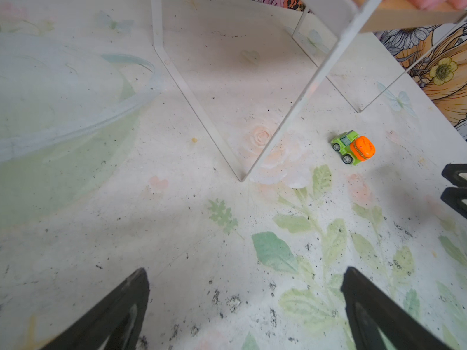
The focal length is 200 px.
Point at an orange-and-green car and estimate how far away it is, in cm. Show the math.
Location: (354, 146)
Endpoints: (342, 133), (364, 160)
Size in pixels = sqrt((364 - 342)^2 + (160 - 133)^2) = 35 px
True size: about 4.6 cm
Depth = focal length * true size / size in pixels = 200 * 4.6 / 35 = 26.3 cm
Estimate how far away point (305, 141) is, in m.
0.281
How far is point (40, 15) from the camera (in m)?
0.220
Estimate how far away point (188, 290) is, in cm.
15.4
